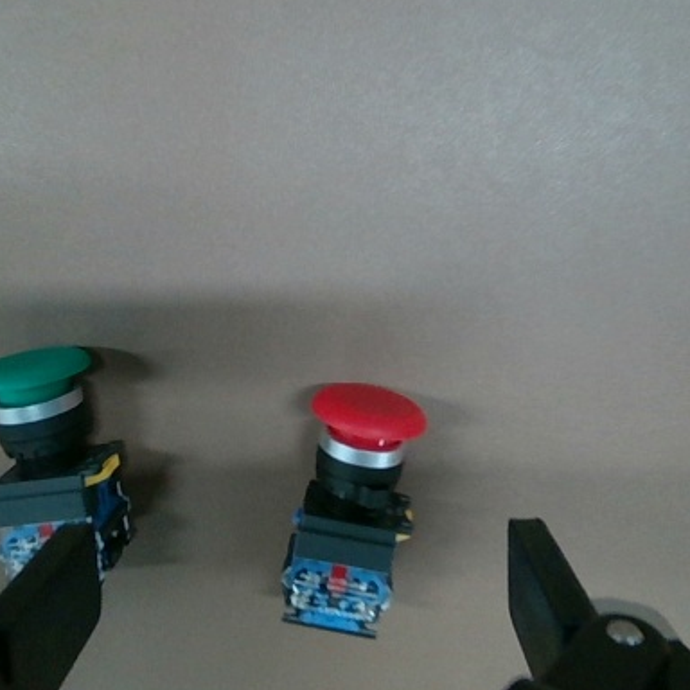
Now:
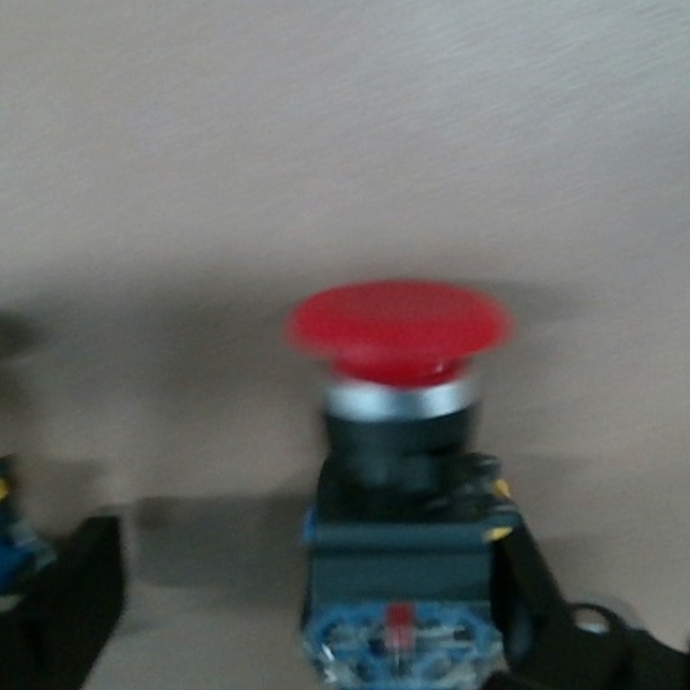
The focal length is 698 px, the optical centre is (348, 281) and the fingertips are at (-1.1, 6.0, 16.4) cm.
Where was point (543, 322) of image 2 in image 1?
[451, 425]
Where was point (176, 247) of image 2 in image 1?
[251, 338]
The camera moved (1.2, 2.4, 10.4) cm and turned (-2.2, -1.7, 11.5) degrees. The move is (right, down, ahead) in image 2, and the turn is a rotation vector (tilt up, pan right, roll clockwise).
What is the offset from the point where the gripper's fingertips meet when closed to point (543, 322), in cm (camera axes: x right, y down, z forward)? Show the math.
In image 1: (451, 425)
Lens distortion: small
Without the rotation = (451, 425) rotated by (2.2, 1.7, -11.5) degrees = (495, 373)
Shift in y = 373 - 322 = 51 px
Pixels from centre = 373 - 281 = 92 px
Depth = (focal length * move down - pixels from centre * move ahead) / shift = (698 * 2.4 - 92 * 10.4) / 51 = (1675.2 - 956.8) / 51 = 718.4 / 51 = 14.1 cm
Right of the camera = (x - centre x) * depth / focal length = (543 - 348) * 14.1 / 698 = 3.9 cm
Down from the camera = (y - centre y) * depth / focal length = (322 - 281) * 14.1 / 698 = 0.8 cm
Offset = (right, down, depth) - fingertips = (3.9, 0.8, 14.1) - (-1.1, 6.0, 16.4) = (5.0, -5.2, -2.3) cm
Between the fingers? no
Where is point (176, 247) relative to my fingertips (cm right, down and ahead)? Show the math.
In image 1: (251, 338)
Lens distortion: small
Without the rotation = (251, 338) rotated by (2.2, 1.7, -11.5) degrees = (283, 327)
Shift in x = 283 - 176 = 107 px
Pixels from centre = 283 - 348 = -65 px
Depth = (focal length * move right - pixels from centre * move ahead) / shift = (698 * 1.2 - (-65) * 10.4) / 107 = (837.6 - (-676)) / 107 = 1513.6 / 107 = 14.1 cm
Right of the camera = (x - centre x) * depth / focal length = (176 - 348) * 14.1 / 698 = -3.5 cm
Down from the camera = (y - centre y) * depth / focal length = (247 - 281) * 14.1 / 698 = -0.7 cm
Offset = (right, down, depth) - fingertips = (-3.5, -0.7, 14.1) - (-1.1, 6.0, 16.4) = (-2.4, -6.7, -2.3) cm
Between the fingers? no
